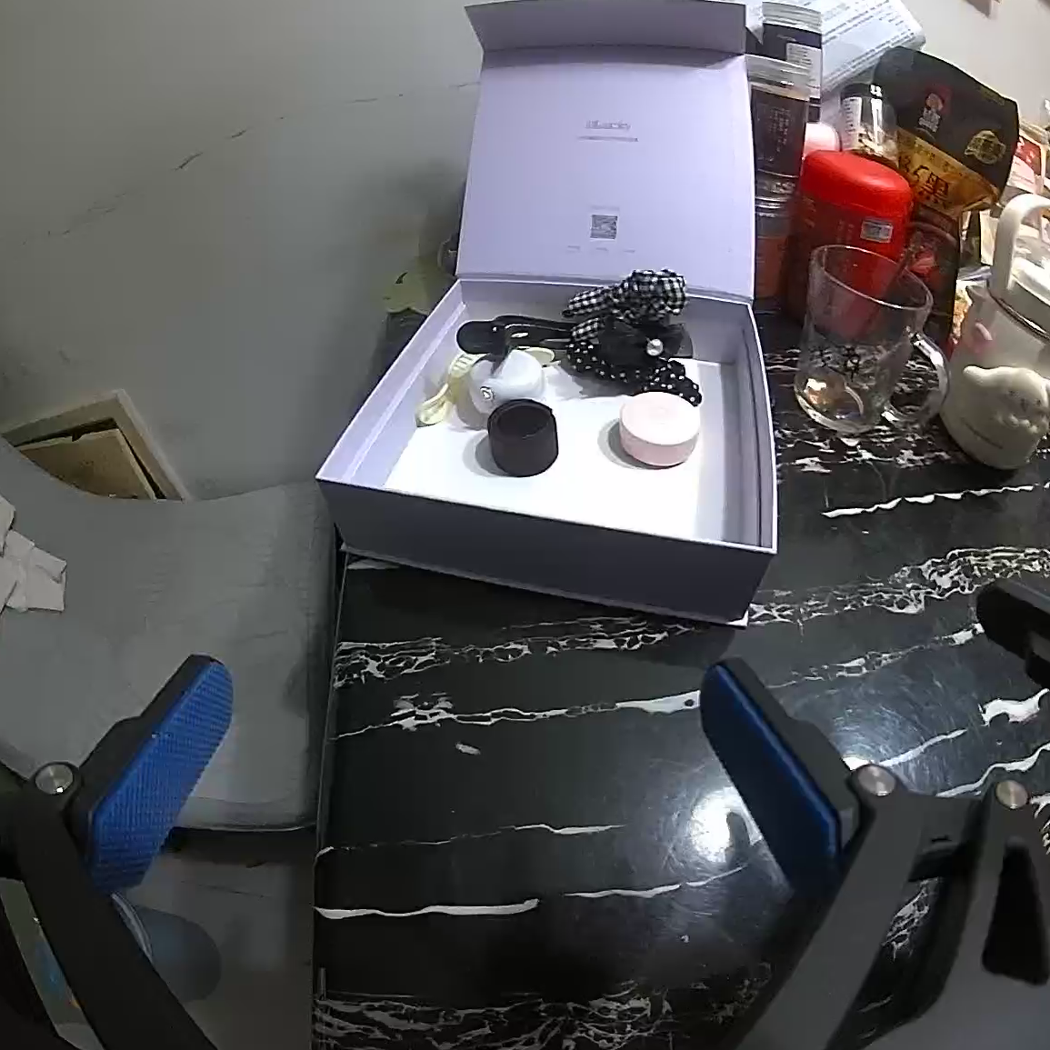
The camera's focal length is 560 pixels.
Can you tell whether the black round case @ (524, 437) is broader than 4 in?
no

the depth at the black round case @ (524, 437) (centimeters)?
approx. 32.3 cm

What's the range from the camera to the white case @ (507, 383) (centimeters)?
approx. 34.8 cm

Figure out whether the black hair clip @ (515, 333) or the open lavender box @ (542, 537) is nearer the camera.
the open lavender box

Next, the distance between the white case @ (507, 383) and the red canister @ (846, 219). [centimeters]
approx. 31.0 cm

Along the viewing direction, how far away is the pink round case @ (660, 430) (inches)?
approx. 12.6 in

